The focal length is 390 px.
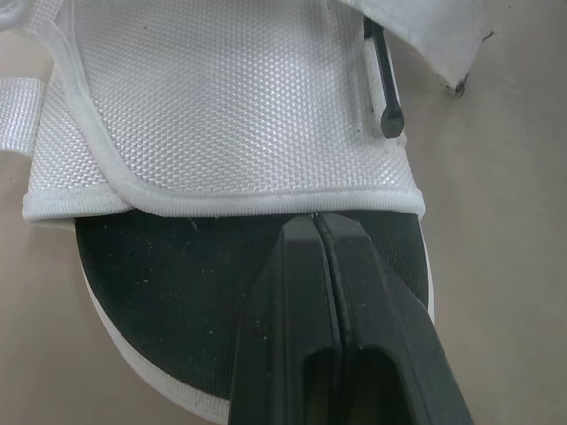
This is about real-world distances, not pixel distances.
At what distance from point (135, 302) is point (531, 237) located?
0.12 m

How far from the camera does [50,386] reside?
107mm

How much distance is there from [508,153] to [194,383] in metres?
0.13

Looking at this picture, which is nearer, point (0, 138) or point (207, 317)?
point (207, 317)

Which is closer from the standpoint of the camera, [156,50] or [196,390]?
[196,390]

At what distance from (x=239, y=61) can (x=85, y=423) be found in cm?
10.5

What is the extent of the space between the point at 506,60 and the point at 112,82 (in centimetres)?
16.5

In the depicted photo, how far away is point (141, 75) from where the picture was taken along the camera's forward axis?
11.2cm

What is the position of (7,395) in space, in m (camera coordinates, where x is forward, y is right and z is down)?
(0.108, -0.078, 0.052)

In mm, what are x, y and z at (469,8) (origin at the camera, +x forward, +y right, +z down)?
(111, 55, -60)

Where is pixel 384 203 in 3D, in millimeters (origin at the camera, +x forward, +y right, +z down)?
(101, 26, -2)

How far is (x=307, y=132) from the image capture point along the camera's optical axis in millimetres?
103

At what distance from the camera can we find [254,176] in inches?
3.87

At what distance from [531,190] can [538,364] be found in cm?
6.0

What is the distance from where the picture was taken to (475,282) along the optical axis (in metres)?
0.11

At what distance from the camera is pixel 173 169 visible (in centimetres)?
10.0

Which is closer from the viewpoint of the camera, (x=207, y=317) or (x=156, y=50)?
(x=207, y=317)

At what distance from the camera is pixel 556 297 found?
0.11m

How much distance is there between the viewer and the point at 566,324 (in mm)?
104

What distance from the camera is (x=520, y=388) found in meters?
0.10

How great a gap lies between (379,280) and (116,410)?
0.08 metres
